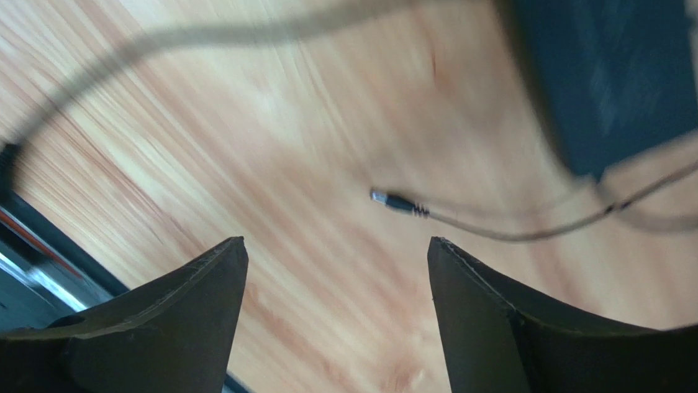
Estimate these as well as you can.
- Along the viewing direction, how far away is the small barrel plug @ 392,202 (meters)? Return JSON.
- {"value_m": 0.241}
- How far from the small barrel plug @ 392,202 is the switch @ 608,63 (meters)? Return JSON.
- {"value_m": 0.125}
- Is the switch @ 608,63 in excess of 0.1 meters from the lens? Return JSON.
- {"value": true}
- Say whether the surface at 494,352 sits closer to the lens than the surface at 395,261 does. Return JSON.
- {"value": true}
- The surface at 201,317 and the surface at 651,275: which of them is farther from the lens? Return JSON.
- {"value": "surface at 651,275"}
- Depth estimate for the surface at 388,156, please. Use meters. Return JSON.
- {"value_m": 0.229}
